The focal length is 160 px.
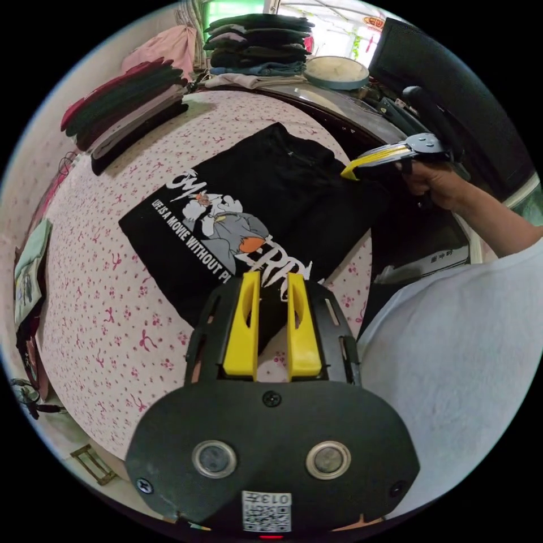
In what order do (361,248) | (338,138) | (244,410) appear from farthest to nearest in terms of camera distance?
1. (338,138)
2. (361,248)
3. (244,410)

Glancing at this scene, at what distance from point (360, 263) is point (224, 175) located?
0.32 meters

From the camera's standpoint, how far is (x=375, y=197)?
0.29 metres

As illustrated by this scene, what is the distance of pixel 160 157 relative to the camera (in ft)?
1.04

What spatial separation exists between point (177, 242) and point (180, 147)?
14.91 inches

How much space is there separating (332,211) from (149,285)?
14.77 inches

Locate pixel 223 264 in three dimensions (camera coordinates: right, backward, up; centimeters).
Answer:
(-7.7, -23.0, 1.6)

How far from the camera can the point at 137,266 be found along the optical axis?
251 mm

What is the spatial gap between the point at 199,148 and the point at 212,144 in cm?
3.7

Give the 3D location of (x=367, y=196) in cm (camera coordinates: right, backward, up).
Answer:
(20.7, -29.1, 17.4)

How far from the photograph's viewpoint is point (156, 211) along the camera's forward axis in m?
0.22

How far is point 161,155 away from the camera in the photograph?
32.1 cm

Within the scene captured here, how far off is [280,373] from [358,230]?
0.29 m

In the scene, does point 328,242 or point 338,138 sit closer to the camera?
point 328,242

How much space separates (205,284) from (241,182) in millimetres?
199

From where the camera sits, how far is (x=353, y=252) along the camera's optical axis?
289mm

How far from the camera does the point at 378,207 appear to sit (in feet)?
0.94

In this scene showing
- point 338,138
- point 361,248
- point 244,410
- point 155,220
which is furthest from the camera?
point 338,138

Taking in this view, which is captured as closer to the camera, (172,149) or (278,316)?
(278,316)

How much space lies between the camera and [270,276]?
251 millimetres

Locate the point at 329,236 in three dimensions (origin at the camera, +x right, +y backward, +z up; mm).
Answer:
(94, -259, 67)

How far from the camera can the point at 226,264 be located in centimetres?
23.2

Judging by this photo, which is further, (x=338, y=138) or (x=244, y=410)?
(x=338, y=138)
